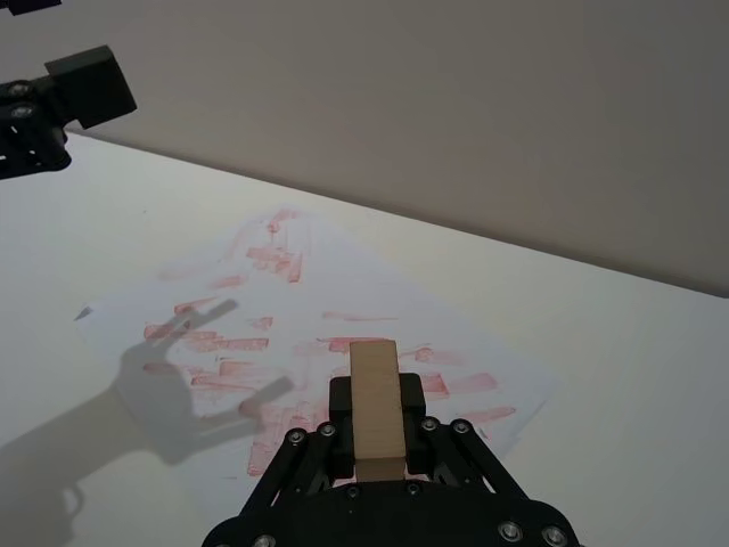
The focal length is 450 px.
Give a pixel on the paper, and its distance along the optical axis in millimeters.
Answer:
(286,296), 349 millimeters
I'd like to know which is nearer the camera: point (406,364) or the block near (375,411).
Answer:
The block near (375,411).
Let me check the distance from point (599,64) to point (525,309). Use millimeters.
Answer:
170 millimeters.
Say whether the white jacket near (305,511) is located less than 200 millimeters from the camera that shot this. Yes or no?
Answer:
Not in this picture.
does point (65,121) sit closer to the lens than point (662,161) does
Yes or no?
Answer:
Yes.
